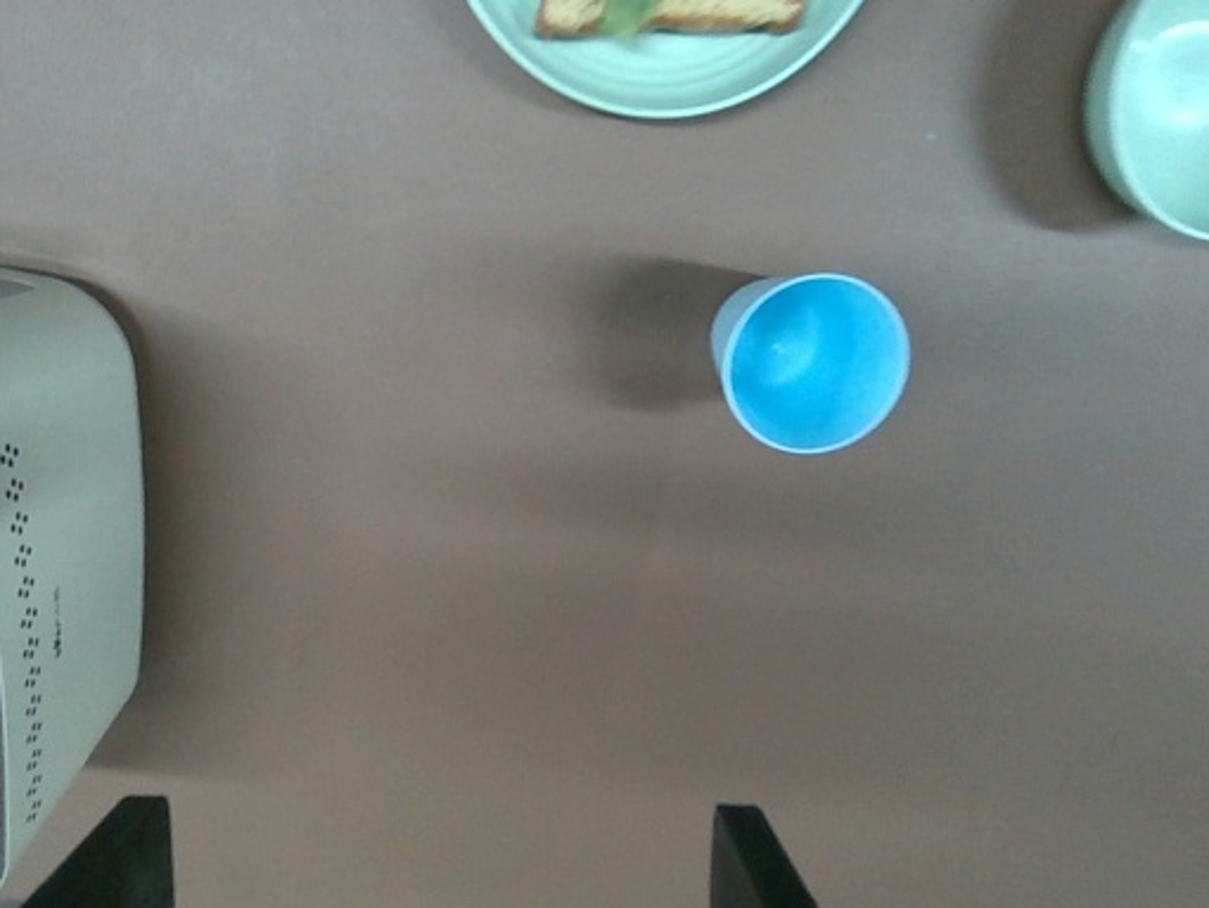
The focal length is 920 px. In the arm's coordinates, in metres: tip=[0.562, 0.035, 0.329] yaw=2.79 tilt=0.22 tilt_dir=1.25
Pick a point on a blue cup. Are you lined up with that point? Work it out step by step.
Blue cup: at (811, 347)
Going straight down, the gripper lands at: (476, 434)
Error right in the picture ~ 0.170 m
Error up in the picture ~ 0.043 m
Picture right, in the arm's axes = (cos(yaw), sin(yaw)) = (cos(2.79), sin(2.79)) = (-0.939, 0.344)
Picture up, in the arm's axes = (-sin(yaw), cos(yaw)) = (-0.344, -0.939)
Move = error right * picture right + error up * picture up = 0.170 * (-0.939, 0.344) + 0.043 * (-0.344, -0.939) = (-0.174, 0.018) m
New position = tip + move = (0.562, 0.035) + (-0.174, 0.018) = (0.388, 0.053) m
Distance to move = sqrt((-0.174)**2 + 0.018**2) = 0.175 m
Lined up (within 0.02 m)? 0.175 >= 0.02, so no
